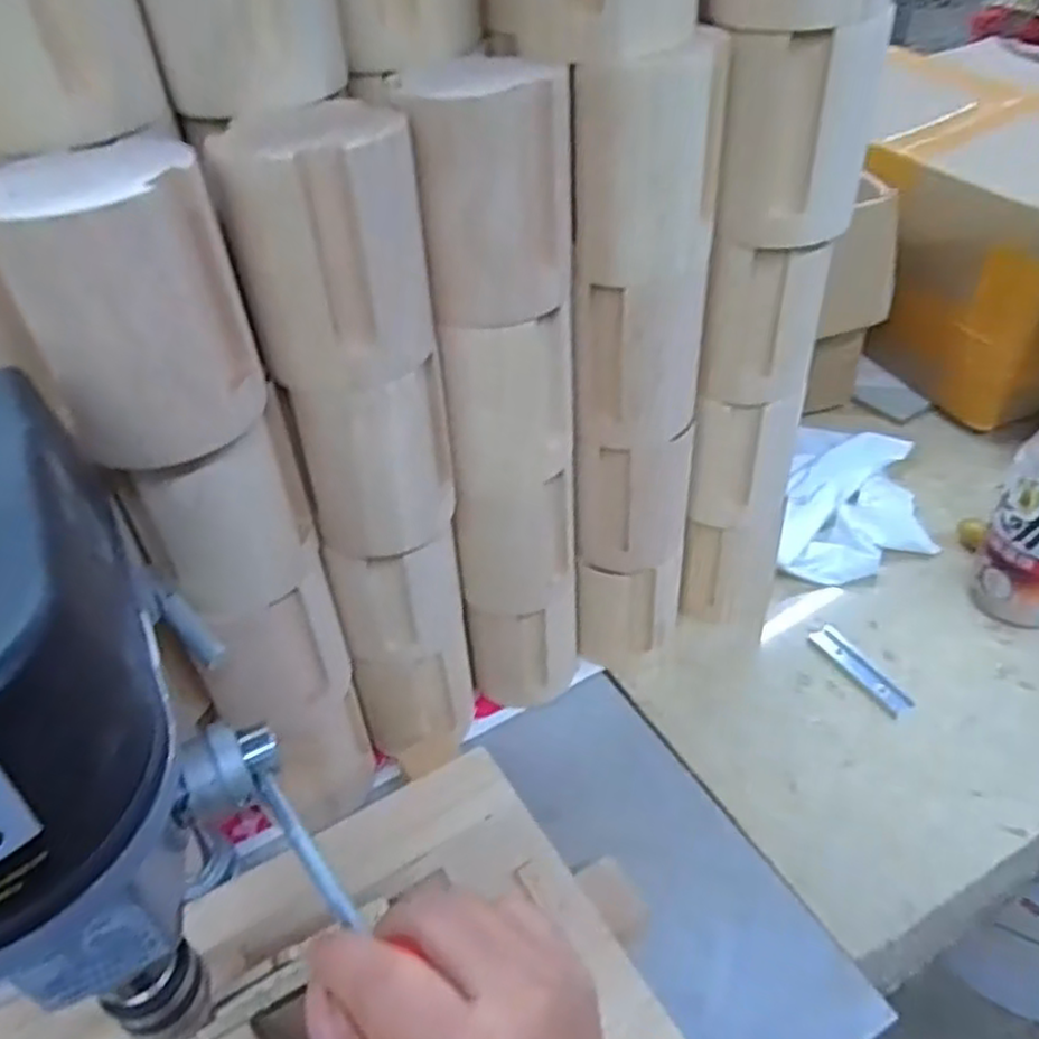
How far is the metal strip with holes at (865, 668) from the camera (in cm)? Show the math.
Endpoints: (816, 629), (904, 712)
Real size ≈ 8.5 cm
Size in pixels = √((904 - 816)² + (712 - 629)²) = 121 px
Focal length ≈ 810 px
Depth = focal length × real size / size in pixels = 810 × 8.5 / 121 = 56.9 cm
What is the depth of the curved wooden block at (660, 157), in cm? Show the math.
Endpoints: (650, 54), (650, 280)
Real size ≈ 10.7 cm
Size in pixels = 280 - 54 = 226 px
Depth = focal length × real size / size in pixels = 810 × 10.7 / 226 = 38.3 cm
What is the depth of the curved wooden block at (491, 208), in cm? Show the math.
Endpoints: (477, 55), (487, 327)
Real size ≈ 12.4 cm
Size in pixels = √((487 - 477)² + (327 - 55)²) = 272 px
Depth = focal length × real size / size in pixels = 810 × 12.4 / 272 = 36.9 cm
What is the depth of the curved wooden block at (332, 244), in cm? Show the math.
Endpoints: (299, 106), (356, 386)
Real size ≈ 12.4 cm
Size in pixels = √((356 - 299)² + (386 - 106)²) = 286 px
Depth = focal length × real size / size in pixels = 810 × 12.4 / 286 = 35.1 cm
